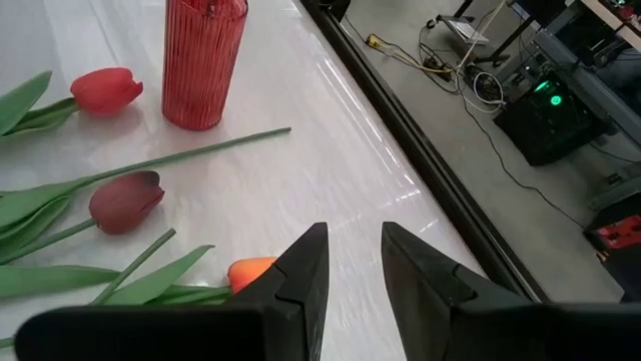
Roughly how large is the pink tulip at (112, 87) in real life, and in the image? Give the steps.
True size ≈ 4.3 cm
Edge pixels: (78, 105), (132, 78)
Size in the image = √((132 - 78)² + (105 - 78)²) = 60 px
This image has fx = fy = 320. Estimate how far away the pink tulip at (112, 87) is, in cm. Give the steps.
Depth = focal length · true size / size in the image = 320 · 4.3 / 60 = 22.9 cm
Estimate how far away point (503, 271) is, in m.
0.335
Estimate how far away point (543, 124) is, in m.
2.178
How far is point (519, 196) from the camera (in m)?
1.992
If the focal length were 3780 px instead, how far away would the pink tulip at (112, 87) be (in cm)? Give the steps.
Depth = focal length · true size / size in the image = 3780 · 4.3 / 60 = 270.9 cm
